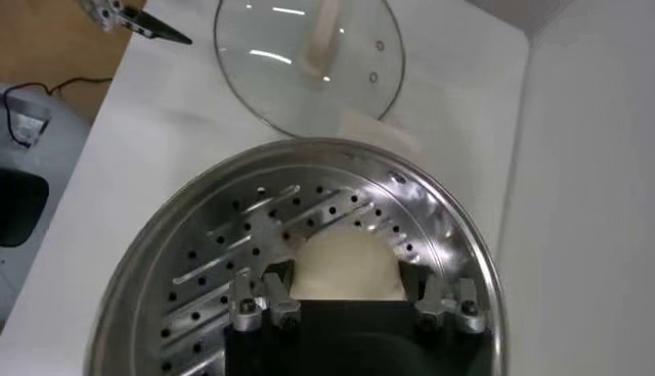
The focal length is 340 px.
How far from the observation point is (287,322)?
0.143 meters

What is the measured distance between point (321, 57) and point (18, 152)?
0.847 metres

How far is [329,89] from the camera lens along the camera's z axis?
1.561 feet

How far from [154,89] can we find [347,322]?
1.313 feet

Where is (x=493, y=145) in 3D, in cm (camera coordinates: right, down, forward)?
(26.6, -7.2, 54.5)

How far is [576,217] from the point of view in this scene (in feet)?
1.399

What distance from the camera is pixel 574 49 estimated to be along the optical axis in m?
0.512

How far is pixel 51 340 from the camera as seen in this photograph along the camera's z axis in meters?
0.359

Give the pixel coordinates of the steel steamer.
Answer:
[206,235]

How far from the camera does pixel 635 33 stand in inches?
16.99

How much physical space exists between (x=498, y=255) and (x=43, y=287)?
0.597 m

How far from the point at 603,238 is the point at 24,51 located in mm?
1482

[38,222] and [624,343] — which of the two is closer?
[624,343]

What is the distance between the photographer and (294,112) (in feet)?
1.502

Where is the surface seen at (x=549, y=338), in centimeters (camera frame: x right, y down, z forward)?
(27.1, 18.6, 41.3)

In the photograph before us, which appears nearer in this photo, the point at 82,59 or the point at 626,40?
the point at 626,40

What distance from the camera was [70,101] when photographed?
1014 millimetres

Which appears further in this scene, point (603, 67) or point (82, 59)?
point (82, 59)

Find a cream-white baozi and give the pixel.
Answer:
[343, 269]
